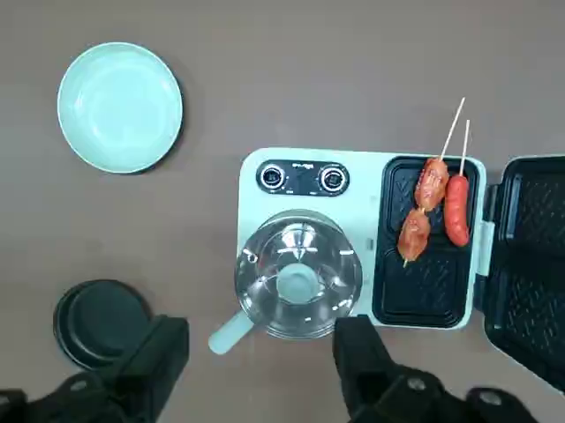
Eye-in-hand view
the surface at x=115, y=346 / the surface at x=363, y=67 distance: 61.4 cm
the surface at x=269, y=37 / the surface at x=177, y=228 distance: 33.4 cm
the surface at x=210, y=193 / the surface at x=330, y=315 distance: 27.3 cm
